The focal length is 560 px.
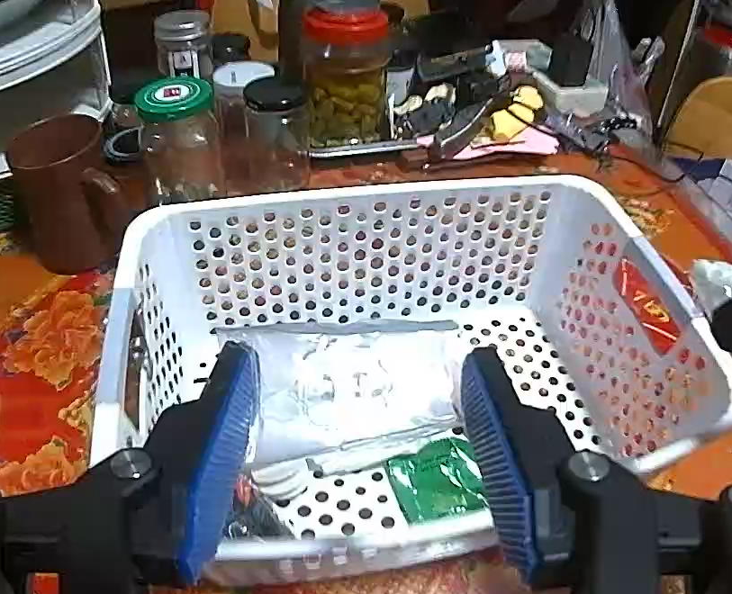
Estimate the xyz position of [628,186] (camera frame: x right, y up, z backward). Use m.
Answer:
(0.308, 0.121, -0.592)

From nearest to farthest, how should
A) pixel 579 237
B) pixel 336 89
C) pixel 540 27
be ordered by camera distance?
1. pixel 579 237
2. pixel 336 89
3. pixel 540 27

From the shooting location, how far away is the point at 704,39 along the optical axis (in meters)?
1.713

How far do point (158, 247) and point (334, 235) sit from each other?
107mm

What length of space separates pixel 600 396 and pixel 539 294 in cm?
9.1

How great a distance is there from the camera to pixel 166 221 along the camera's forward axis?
31.6 centimetres

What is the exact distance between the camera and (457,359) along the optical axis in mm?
157

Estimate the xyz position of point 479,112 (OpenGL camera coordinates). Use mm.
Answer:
(127, 202, -582)

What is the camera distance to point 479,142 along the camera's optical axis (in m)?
0.576

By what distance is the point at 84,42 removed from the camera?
16.92 inches

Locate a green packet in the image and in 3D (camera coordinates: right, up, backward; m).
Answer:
[437,483], at (0.044, -0.118, -0.335)

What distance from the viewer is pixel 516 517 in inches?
3.25

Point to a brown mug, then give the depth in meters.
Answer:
(59,193), 0.377 meters

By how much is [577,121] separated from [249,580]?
0.627m

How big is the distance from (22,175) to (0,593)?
392 mm

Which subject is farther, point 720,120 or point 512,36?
point 512,36

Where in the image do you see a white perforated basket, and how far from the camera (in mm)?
(661, 368), 298 mm

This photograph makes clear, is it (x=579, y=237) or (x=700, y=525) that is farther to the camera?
(x=579, y=237)

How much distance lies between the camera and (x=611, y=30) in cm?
76.9

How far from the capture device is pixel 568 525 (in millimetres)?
76
